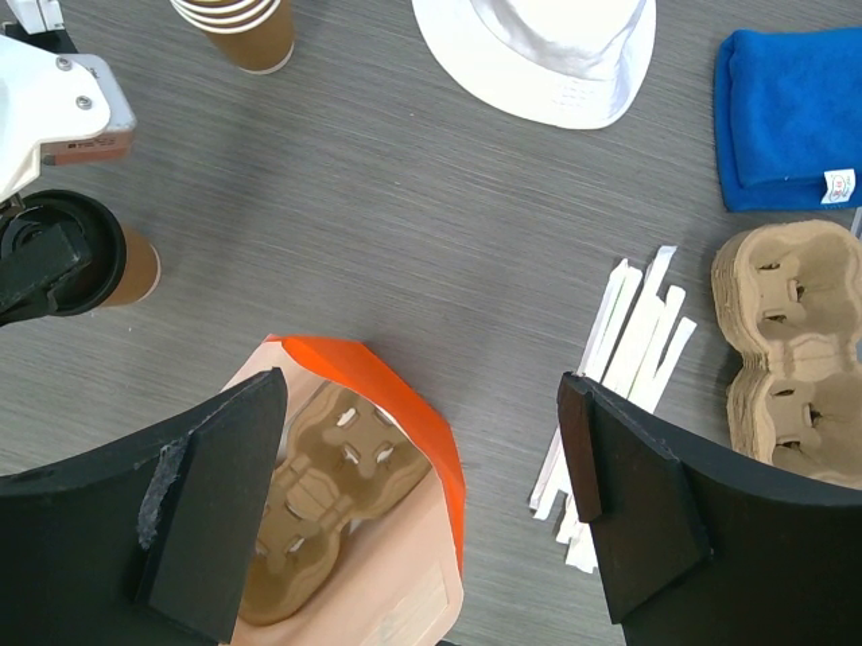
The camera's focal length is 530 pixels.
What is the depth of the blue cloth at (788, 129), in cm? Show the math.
Real size ≈ 15.2 cm
Edge pixels: (788, 34), (788, 209)
Size in the image = 209 - 34 = 175 px
Distance = focal length * real size / size in the image = 530 * 15.2 / 175 = 46.0 cm
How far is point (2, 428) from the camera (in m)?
0.450
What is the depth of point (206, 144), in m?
0.465
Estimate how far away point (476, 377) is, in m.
0.471
